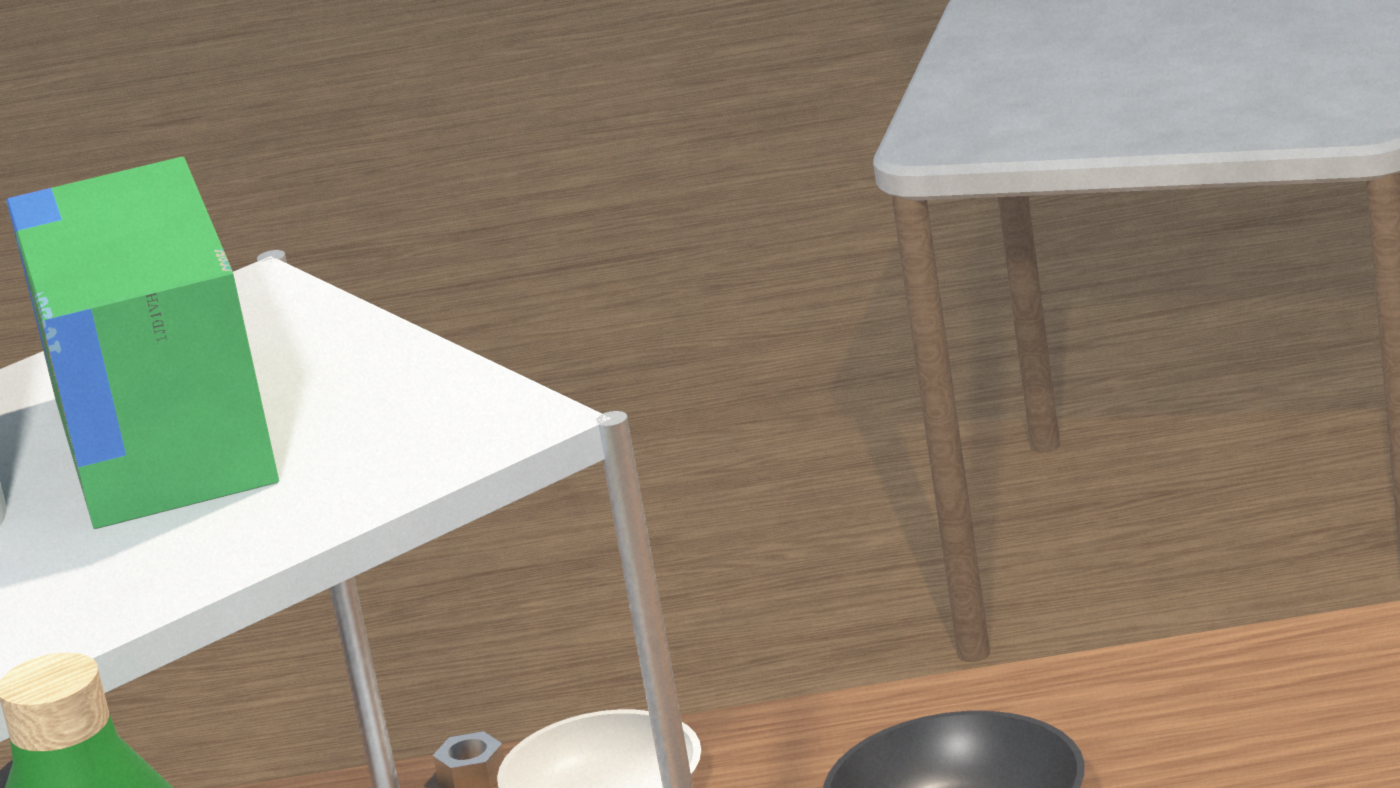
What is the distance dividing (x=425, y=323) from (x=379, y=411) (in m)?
2.85

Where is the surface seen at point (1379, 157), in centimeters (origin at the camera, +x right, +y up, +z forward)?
(52.6, 18.3, 317.4)

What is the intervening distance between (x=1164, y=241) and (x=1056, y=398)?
1.155 feet

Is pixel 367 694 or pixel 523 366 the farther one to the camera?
pixel 523 366

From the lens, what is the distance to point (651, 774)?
5.590ft

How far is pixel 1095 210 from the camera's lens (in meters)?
4.28

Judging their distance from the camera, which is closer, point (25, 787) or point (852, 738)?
point (25, 787)

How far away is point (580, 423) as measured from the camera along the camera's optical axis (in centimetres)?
140.1

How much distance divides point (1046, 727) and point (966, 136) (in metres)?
1.70

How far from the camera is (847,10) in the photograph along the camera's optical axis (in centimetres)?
491.6

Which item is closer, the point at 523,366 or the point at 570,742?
the point at 570,742

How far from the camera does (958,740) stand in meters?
1.66

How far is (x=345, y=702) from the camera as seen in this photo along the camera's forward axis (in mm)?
3579

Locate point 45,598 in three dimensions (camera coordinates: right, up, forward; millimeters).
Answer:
(-215, -67, 1345)

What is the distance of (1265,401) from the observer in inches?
150.68

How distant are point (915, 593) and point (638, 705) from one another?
27.8 centimetres

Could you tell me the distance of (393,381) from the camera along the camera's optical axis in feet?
4.78

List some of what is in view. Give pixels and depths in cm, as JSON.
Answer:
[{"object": "nut", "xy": [469, 761], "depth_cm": 171.7}]
